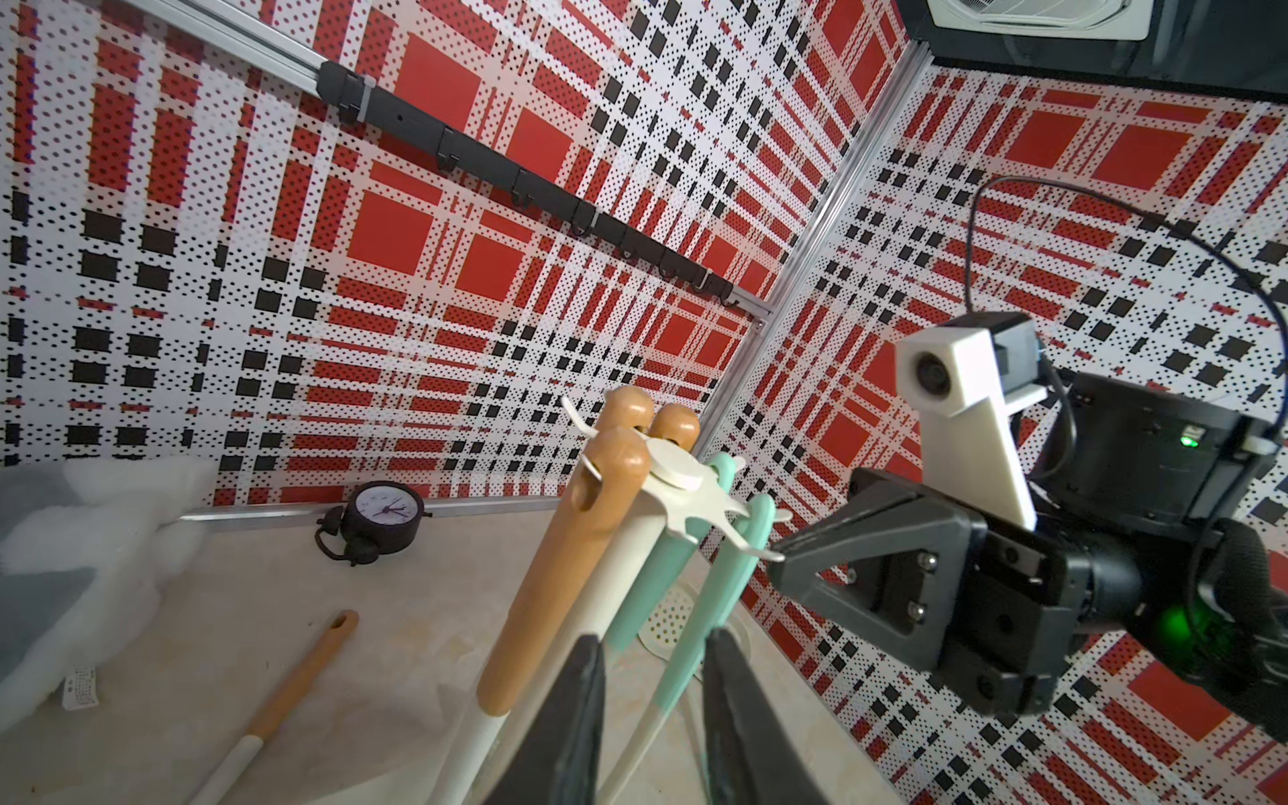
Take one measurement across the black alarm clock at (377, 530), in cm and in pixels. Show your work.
Actual size ≈ 8.3 cm
Edges: (350, 497), (394, 552)
Size in the image = √((394 - 350)² + (552 - 497)²) = 70 px
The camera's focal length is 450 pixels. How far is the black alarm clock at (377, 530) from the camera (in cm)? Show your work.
Depth = focal length × actual size / size in the image = 450 × 8.3 / 70 = 53.4 cm
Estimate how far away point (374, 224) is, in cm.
47.5
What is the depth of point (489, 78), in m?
0.458
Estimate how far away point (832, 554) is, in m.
0.183
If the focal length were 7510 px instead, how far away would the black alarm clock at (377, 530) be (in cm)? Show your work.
Depth = focal length × actual size / size in the image = 7510 × 8.3 / 70 = 890.5 cm
